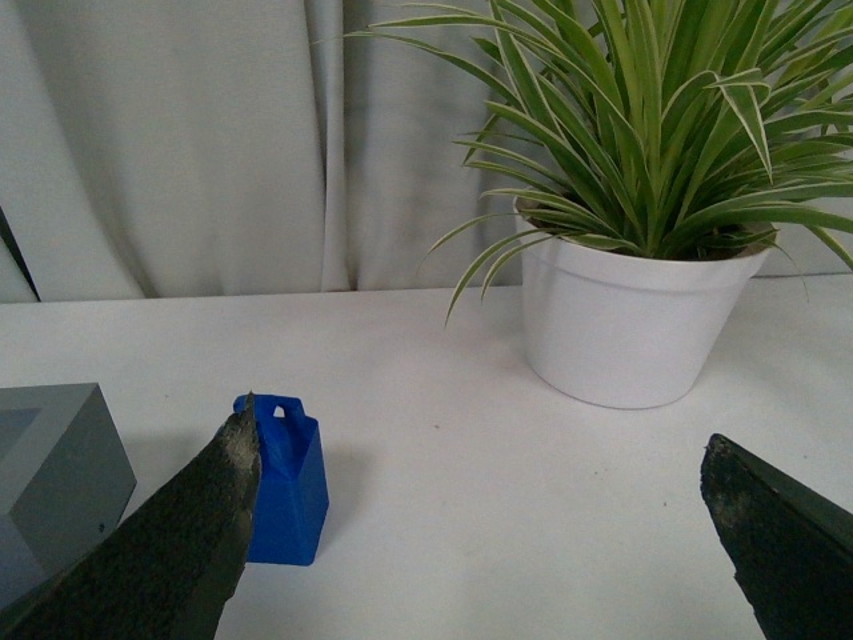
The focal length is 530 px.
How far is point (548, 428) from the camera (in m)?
0.39
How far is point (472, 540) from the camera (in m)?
0.31
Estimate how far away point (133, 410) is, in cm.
40.7
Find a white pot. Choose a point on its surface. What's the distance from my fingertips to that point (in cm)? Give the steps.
Where the fingertips would meet: pixel (468, 445), depth ≈ 10.0 cm
White pot: pixel (627, 314), depth ≈ 34.7 cm
Forward = object depth − fingertip depth = 34.7 − 10.0 = 24.7 cm
Right of the fingertips ≈ 12.3 cm
Down from the fingertips ≈ -3.1 cm
Straight-line distance = √(forward² + right² + down²) = √(24.7² + 12.3² + (-3.1)²) = 27.8 cm
